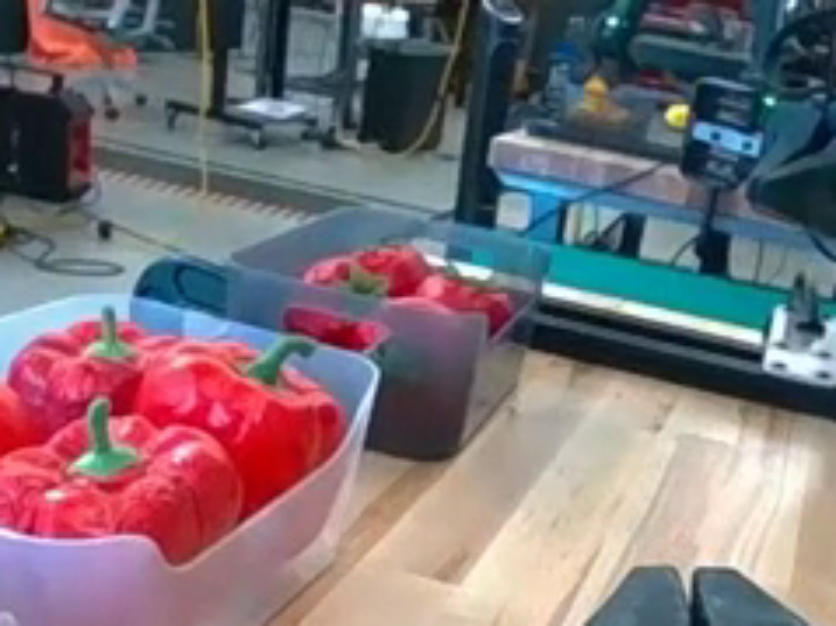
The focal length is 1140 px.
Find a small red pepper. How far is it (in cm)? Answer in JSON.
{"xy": [222, 389], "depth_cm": 40.1}
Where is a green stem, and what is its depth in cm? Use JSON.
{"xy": [106, 459], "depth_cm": 33.5}
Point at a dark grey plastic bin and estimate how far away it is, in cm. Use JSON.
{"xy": [449, 365], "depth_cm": 56.2}
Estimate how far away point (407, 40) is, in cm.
481.9
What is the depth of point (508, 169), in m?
1.907
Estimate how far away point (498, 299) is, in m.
0.656
